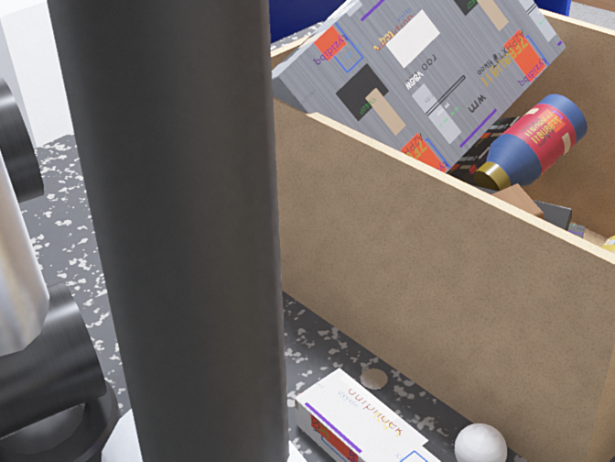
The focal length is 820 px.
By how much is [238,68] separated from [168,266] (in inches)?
3.16

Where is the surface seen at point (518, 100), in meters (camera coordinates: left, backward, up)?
(-0.224, -0.876, 0.138)

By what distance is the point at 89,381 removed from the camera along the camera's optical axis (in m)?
0.612

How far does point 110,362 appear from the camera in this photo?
2.503ft

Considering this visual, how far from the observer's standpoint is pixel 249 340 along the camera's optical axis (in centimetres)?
34.2

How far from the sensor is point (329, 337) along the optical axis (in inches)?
30.51

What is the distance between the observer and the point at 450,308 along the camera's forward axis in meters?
0.641

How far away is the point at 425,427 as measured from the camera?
685 mm

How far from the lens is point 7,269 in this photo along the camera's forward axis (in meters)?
0.568

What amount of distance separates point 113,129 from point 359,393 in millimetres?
443

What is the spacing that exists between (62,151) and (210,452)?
78.2 cm

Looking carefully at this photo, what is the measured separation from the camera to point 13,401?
23.14 inches

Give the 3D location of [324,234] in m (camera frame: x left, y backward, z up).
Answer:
(-0.015, -0.728, -0.003)

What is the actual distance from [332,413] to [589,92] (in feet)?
1.337

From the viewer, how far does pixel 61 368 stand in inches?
23.54

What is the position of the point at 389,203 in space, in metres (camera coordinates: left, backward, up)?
(-0.064, -0.639, 0.022)

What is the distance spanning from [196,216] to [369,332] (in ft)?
1.539
